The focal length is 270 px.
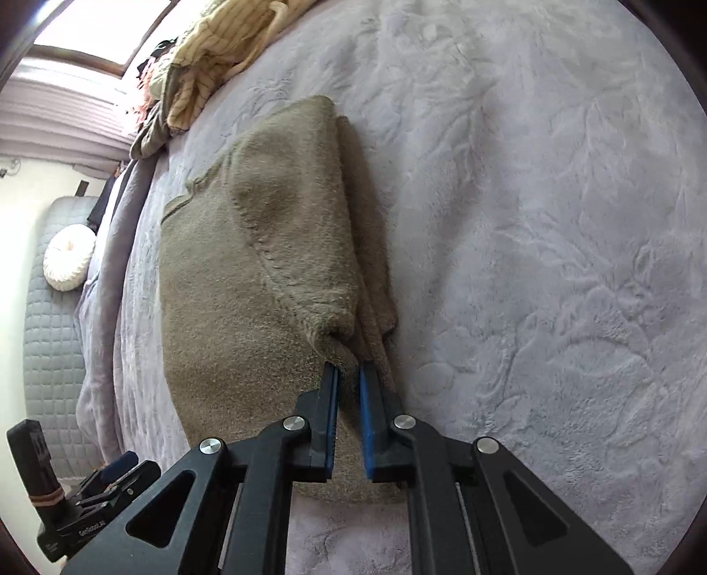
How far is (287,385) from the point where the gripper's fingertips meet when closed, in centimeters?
3.1

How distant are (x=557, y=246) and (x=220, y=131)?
0.335m

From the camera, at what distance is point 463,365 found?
10.5 centimetres

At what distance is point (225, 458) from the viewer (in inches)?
2.54

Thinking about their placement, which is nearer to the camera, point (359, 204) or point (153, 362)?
point (359, 204)

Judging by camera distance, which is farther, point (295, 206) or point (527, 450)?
point (295, 206)

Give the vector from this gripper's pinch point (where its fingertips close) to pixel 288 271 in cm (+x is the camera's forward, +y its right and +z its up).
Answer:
(0.3, -3.0, 5.1)

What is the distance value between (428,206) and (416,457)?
10.8 cm

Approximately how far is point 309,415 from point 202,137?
36.2cm

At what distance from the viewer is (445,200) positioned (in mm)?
117

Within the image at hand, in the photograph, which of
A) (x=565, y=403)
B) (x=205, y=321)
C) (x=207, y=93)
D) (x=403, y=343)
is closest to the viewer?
(x=565, y=403)

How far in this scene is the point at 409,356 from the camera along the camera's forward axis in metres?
0.121

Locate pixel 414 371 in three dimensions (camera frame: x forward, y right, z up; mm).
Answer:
(119, 31, -32)

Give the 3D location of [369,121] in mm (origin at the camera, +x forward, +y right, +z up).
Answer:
(149, 15, 117)

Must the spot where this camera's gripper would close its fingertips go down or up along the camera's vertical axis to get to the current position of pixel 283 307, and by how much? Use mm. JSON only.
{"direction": "up", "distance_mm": 33}

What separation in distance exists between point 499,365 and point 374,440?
0.196 ft

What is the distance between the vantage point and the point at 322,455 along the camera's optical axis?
0.226 ft

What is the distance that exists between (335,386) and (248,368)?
0.064 m

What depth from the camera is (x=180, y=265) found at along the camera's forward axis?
198mm

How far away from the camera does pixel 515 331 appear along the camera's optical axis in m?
0.094

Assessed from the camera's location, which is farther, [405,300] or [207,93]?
[207,93]

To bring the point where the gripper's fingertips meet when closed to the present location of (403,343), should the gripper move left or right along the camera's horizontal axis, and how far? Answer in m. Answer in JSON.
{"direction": "right", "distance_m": 0.025}

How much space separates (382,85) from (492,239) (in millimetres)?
132

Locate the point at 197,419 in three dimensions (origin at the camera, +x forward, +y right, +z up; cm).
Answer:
(15.8, -10.4, -8.3)

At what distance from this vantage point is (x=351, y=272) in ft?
0.403

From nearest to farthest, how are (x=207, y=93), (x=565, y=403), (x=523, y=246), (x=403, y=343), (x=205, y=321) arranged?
(x=565, y=403) → (x=523, y=246) → (x=403, y=343) → (x=205, y=321) → (x=207, y=93)

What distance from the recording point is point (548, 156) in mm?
84
